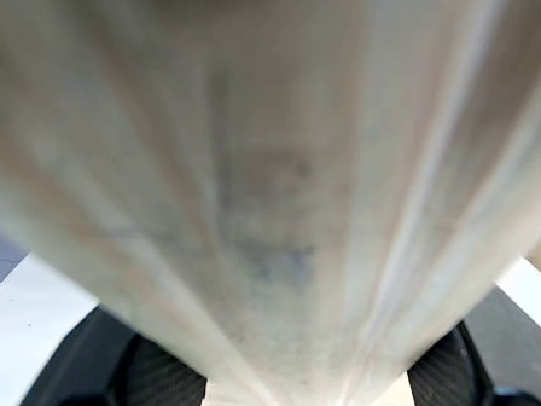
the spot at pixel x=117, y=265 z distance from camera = 2.5 inches.
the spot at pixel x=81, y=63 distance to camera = 2.1 inches.
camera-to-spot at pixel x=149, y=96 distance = 2.0 inches.
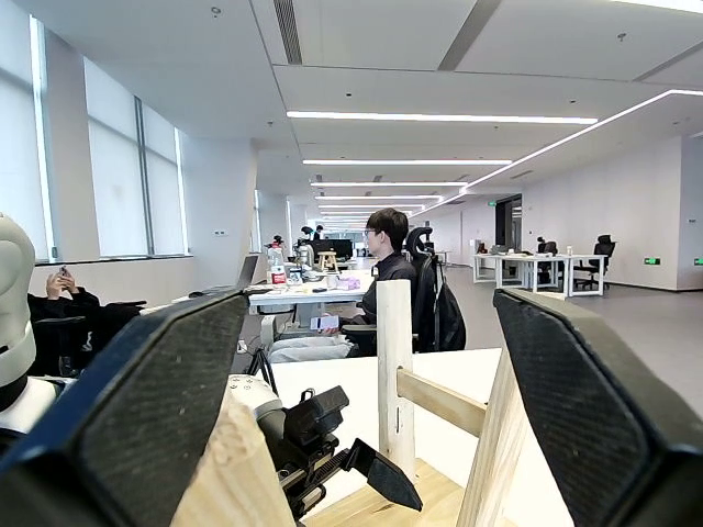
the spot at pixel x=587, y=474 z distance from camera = 2.4 inches.
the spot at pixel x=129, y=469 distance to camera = 2.2 inches.
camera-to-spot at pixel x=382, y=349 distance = 13.6 inches.
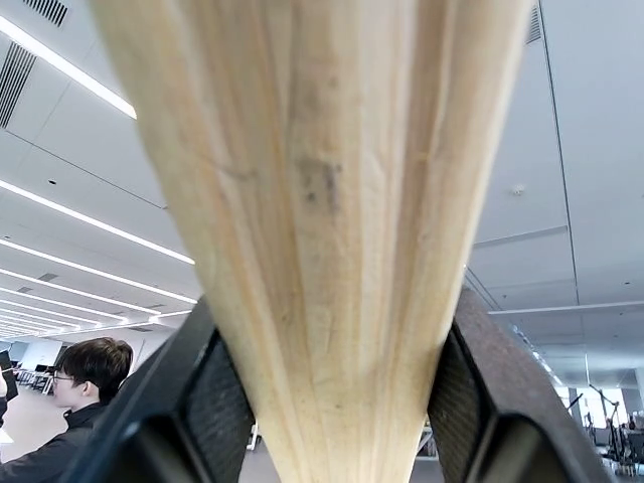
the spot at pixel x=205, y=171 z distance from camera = 1.8 inches.
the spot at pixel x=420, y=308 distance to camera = 2.3 inches.
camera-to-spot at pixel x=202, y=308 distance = 2.8 inches.
